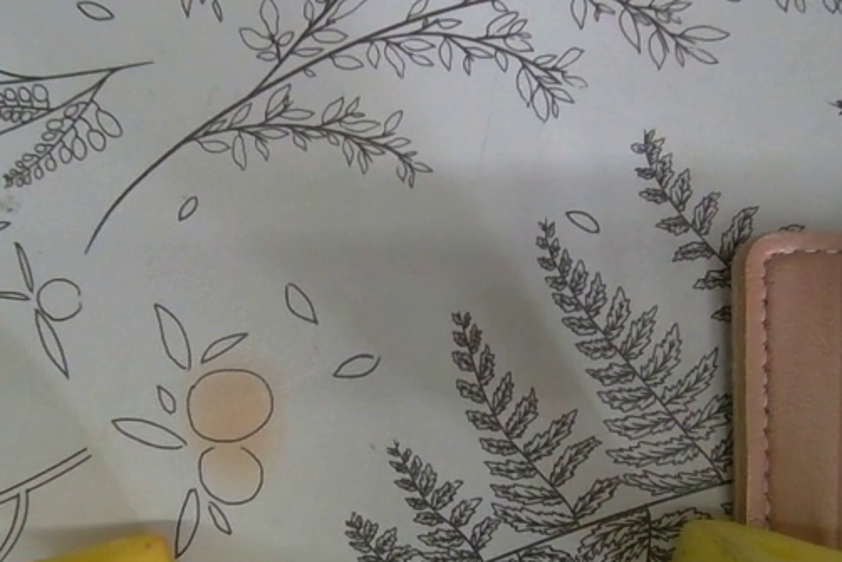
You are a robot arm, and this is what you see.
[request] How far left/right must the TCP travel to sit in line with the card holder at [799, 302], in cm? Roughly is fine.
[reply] 5 cm to the right
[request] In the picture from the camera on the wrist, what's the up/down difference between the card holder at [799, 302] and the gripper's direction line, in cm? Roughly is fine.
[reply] 3 cm up
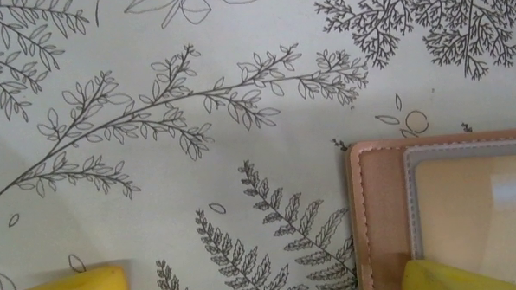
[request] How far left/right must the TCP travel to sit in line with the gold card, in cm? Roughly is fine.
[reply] 6 cm to the right
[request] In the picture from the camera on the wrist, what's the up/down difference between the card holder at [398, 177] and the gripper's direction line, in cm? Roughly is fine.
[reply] 2 cm up
